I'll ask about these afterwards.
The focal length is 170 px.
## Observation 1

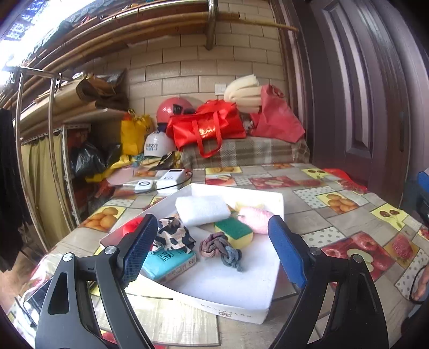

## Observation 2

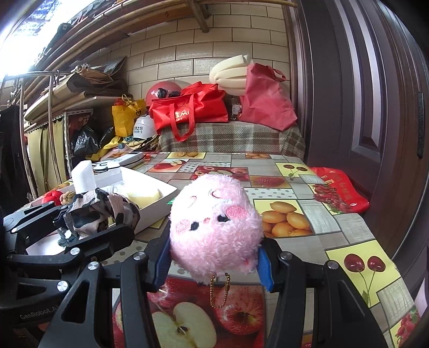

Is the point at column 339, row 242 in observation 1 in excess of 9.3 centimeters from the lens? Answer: yes
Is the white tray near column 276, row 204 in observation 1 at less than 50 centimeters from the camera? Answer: yes
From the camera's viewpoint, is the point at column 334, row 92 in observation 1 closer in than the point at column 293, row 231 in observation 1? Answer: no
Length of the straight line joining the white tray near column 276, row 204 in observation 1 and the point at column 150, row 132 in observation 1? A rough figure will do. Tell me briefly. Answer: Roughly 92 centimeters.
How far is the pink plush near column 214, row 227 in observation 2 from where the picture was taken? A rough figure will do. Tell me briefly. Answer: It's 8 centimeters away.
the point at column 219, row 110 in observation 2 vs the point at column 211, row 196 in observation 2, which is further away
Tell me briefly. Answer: It's the point at column 219, row 110 in observation 2.
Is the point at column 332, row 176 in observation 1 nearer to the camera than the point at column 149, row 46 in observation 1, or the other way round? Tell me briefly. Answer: Going with the point at column 332, row 176 in observation 1.
